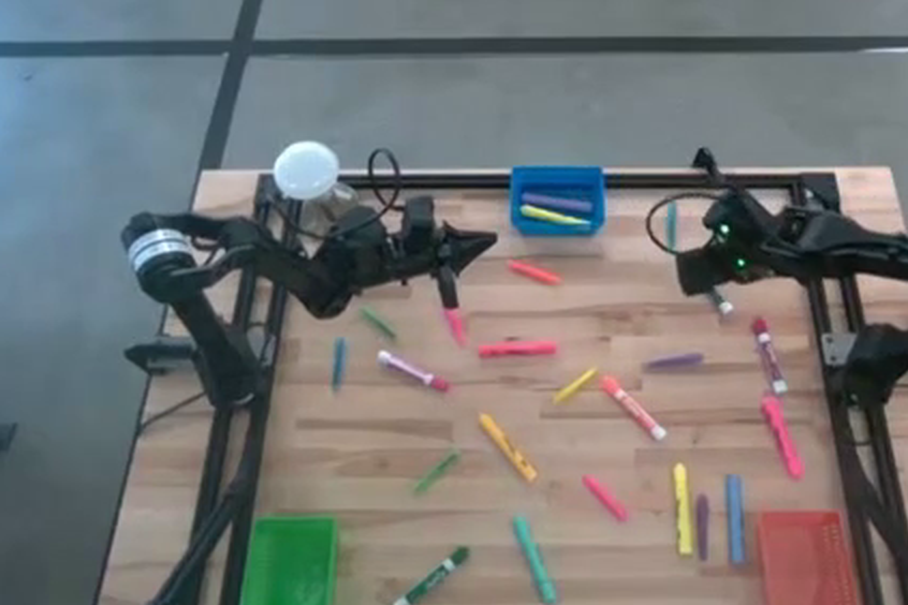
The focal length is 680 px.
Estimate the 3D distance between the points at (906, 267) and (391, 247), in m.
0.63
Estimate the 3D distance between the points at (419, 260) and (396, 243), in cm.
4.1
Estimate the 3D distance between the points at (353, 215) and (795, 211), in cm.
55.9
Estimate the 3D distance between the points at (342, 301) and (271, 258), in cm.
14.9
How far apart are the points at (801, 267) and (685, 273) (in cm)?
18.1
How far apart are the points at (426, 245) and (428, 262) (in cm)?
3.1
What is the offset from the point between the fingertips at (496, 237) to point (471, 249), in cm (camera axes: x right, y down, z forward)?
-3.6, 1.9, -1.5
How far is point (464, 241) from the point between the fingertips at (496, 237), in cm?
5.0
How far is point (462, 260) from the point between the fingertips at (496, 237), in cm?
6.1
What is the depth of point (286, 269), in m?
0.83
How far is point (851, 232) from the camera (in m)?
0.78
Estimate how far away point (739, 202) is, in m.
0.83
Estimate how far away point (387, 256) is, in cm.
94.1
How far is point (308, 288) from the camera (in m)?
0.89
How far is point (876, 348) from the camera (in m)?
0.89
